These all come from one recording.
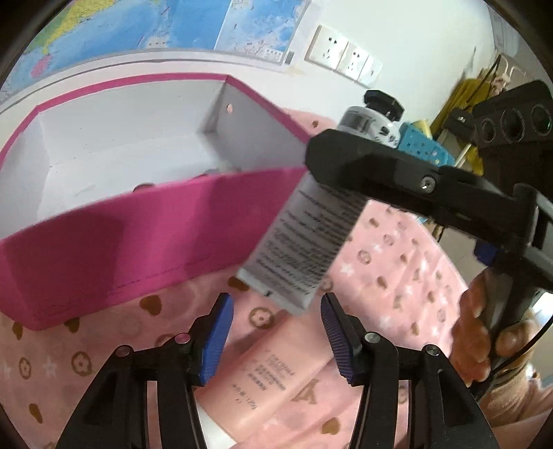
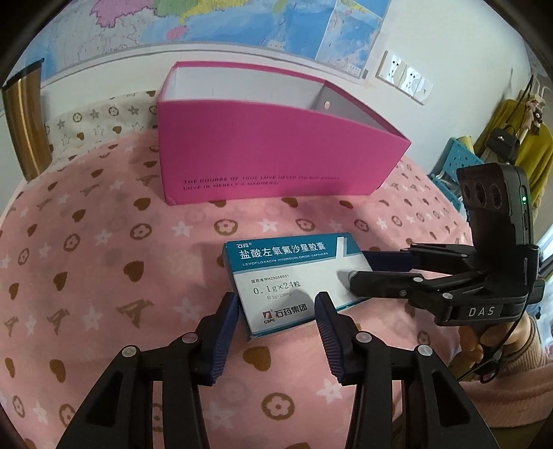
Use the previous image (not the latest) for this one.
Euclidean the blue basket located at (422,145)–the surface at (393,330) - 0.746 m
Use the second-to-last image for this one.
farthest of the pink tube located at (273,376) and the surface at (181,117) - the surface at (181,117)
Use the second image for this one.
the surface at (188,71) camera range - 0.238 m
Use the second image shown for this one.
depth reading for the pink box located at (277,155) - 0.184 m
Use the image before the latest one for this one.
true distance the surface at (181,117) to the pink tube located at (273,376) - 0.333 m
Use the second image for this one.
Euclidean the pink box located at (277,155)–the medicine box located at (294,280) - 0.116 m
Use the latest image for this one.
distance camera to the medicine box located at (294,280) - 0.131 m
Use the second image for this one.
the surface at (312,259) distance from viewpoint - 0.145 m
